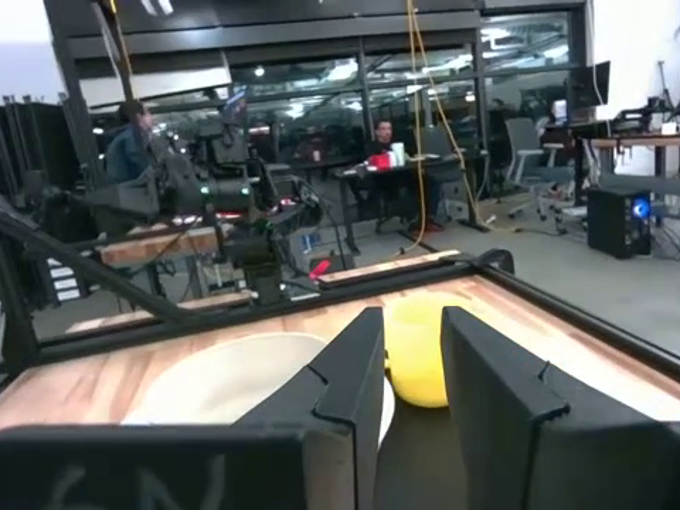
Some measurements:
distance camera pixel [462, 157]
4.320 meters

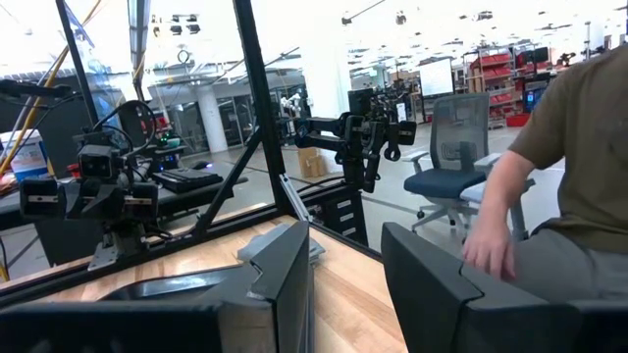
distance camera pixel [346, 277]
0.469 meters

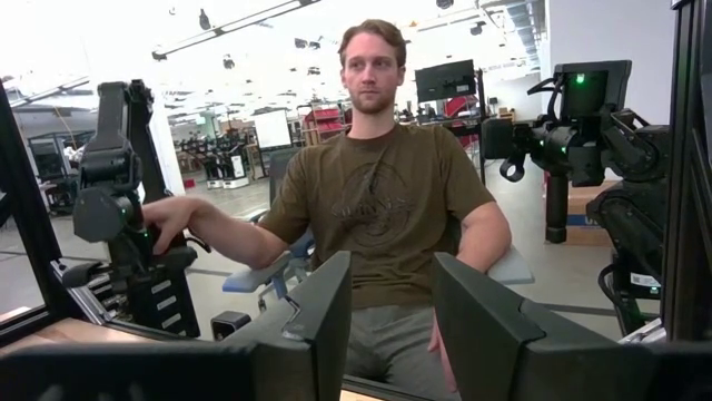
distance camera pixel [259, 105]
4.343 meters

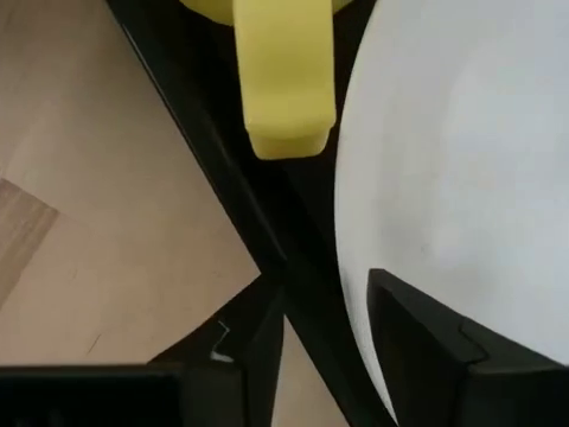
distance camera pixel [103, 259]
0.142 meters

